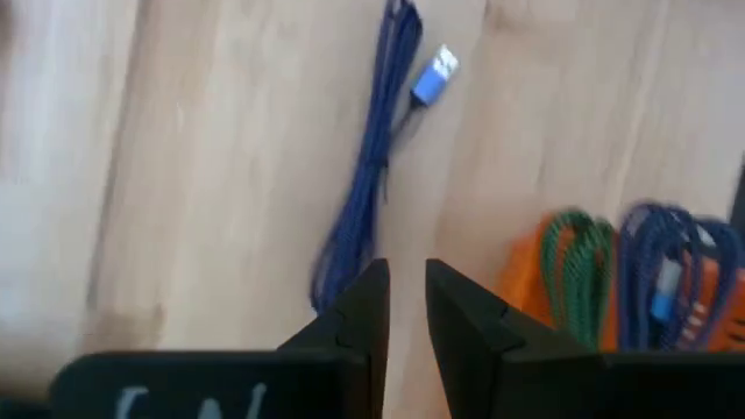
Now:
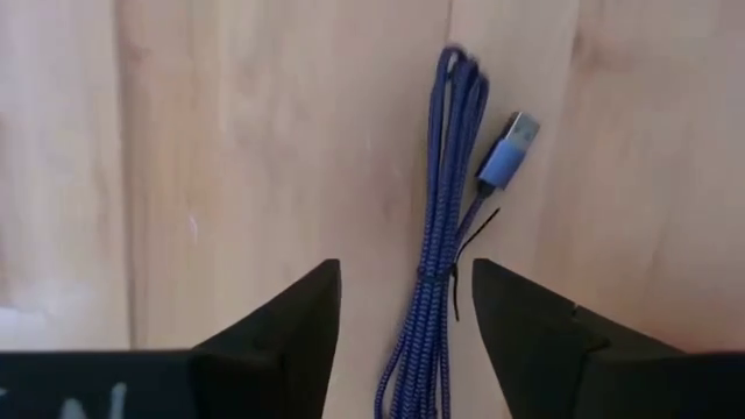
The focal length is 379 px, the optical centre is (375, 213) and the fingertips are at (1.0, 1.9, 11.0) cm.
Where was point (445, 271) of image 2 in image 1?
[379, 159]
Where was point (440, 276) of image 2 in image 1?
[374, 162]
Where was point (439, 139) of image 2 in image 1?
[384, 60]
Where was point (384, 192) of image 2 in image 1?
[338, 104]
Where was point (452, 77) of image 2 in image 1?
[396, 16]
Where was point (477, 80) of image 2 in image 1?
[413, 18]
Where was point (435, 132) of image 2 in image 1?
[381, 54]
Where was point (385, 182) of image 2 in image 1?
[340, 95]
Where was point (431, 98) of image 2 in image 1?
[380, 31]
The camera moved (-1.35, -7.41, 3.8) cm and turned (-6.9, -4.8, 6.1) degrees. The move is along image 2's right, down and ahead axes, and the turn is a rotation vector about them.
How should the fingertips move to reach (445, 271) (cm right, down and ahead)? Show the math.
Same point in image 1: (379, 159)
Lens distortion: small
With the camera's turn undone = (379, 159) rotated by (6.9, 4.8, -6.1) degrees = (403, 109)
Shift in y = 109 − 271 = -162 px
Pixels from centre = 109 − 213 = -104 px
Depth = (focal length × move down − pixels from centre × move ahead) ÷ shift = (379 × (-7.41) − (-104) × 3.8) ÷ (-162) = (-2808.39 − (-395.2)) ÷ (-162) = -2413.19 ÷ (-162) = 14.9 cm
Right of the camera = (x − centre x) × depth ÷ focal length = (445 − 375) × 14.9 ÷ 379 = 2.8 cm
Down from the camera = (y − centre y) × depth ÷ focal length = (271 − 213) × 14.9 ÷ 379 = 2.3 cm
From the fingertips = (right, down, depth) − fingertips = (2.8, 2.3, 14.9) − (1.0, 1.9, 11.0) = (1.8, 0.4, 3.9) cm
Between the fingers? no
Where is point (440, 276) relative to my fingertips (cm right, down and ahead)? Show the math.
Same point in image 1: (374, 162)
Lens distortion: small
With the camera's turn undone = (374, 162) rotated by (6.9, 4.8, -6.1) degrees = (398, 113)
Shift in y = 113 − 276 = -163 px
Pixels from centre = 113 − 213 = -100 px
Depth = (focal length × move down − pixels from centre × move ahead) ÷ shift = (379 × (-7.41) − (-100) × 3.8) ÷ (-163) = (-2808.39 − (-380)) ÷ (-163) = -2428.39 ÷ (-163) = 14.9 cm
Right of the camera = (x − centre x) × depth ÷ focal length = (440 − 375) × 14.9 ÷ 379 = 2.6 cm
Down from the camera = (y − centre y) × depth ÷ focal length = (276 − 213) × 14.9 ÷ 379 = 2.5 cm
From the fingertips = (right, down, depth) − fingertips = (2.6, 2.5, 14.9) − (1.0, 1.9, 11.0) = (1.6, 0.6, 3.9) cm
Between the fingers? no
